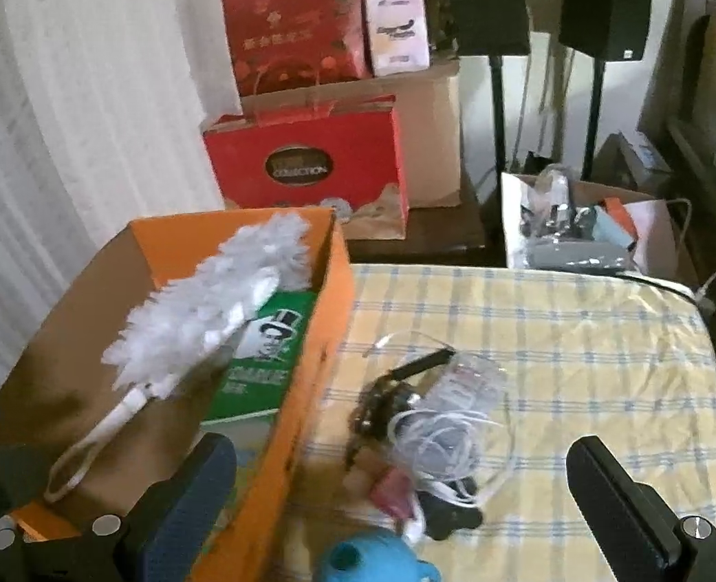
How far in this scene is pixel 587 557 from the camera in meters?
0.194

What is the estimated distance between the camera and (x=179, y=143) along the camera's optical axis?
52.7 centimetres

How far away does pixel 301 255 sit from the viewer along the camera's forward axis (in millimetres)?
334

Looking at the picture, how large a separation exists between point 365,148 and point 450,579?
1.902 ft

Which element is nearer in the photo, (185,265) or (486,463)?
(486,463)

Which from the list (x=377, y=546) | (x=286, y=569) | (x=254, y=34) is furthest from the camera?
(x=254, y=34)

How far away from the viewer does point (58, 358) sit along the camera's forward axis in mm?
316

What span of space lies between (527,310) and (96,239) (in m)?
0.460

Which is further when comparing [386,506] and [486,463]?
[486,463]

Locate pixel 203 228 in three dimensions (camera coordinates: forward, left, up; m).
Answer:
(0.376, 0.144, 0.059)

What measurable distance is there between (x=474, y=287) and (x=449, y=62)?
0.517 meters

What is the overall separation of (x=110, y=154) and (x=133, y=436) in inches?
12.23

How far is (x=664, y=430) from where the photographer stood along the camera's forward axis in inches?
9.45

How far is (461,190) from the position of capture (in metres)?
0.817

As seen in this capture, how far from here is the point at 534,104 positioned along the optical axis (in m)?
0.952

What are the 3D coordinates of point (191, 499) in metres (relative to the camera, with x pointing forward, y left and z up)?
(0.082, 0.039, -0.046)

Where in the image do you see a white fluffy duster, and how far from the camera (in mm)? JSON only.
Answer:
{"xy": [206, 307], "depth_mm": 311}

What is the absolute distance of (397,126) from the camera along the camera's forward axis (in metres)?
0.649

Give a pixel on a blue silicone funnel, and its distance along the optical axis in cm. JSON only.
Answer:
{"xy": [371, 576], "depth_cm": 17.5}

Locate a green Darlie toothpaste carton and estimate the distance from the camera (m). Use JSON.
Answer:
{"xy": [261, 362], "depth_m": 0.294}
